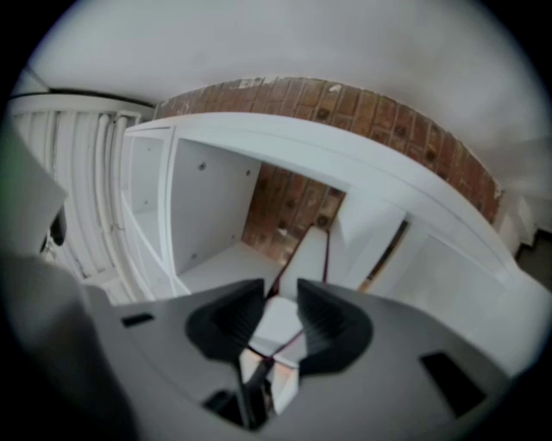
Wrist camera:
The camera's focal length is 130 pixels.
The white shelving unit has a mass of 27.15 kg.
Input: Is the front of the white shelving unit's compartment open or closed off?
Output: Open
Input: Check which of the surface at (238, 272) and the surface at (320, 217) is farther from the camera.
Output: the surface at (320, 217)
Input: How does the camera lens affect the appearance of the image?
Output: The wide-angle lens bends straight edges into curves and leaves the corners of the image dark.
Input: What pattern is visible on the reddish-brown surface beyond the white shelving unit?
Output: It shows rows of narrow bricks with uneven colouring and some darker patches.
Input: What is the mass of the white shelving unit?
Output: 27.15 kg
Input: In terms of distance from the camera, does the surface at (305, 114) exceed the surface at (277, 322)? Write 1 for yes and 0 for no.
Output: 1
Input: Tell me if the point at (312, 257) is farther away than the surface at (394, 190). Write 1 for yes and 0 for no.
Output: 1
